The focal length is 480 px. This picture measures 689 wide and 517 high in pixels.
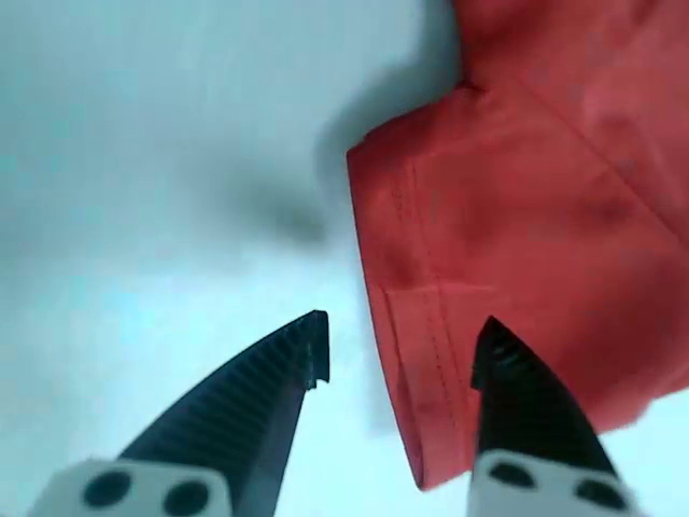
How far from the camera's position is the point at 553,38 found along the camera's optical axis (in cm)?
13.2

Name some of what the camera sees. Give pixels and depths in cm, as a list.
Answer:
- red shirt (516, 236): 15.1 cm

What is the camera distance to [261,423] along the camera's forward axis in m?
0.091

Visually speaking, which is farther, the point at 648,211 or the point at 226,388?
the point at 648,211

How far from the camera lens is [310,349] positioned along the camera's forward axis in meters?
0.120

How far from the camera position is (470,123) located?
0.441 ft

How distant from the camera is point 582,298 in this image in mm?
165

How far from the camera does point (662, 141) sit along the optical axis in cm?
15.2

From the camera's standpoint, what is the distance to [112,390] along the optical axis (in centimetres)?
14.3

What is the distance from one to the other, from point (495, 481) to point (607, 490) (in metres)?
0.017

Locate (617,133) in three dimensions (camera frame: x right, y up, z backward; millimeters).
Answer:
(80, 38, -148)

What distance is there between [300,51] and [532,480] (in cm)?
11.1

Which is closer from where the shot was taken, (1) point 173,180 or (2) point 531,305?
(1) point 173,180

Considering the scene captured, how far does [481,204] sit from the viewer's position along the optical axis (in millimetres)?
146

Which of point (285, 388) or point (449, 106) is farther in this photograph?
point (449, 106)

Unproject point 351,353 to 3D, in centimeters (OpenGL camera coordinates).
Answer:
(-0.1, -3.0, -15.5)

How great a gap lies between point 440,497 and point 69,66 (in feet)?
0.586

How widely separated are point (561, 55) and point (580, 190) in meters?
0.042
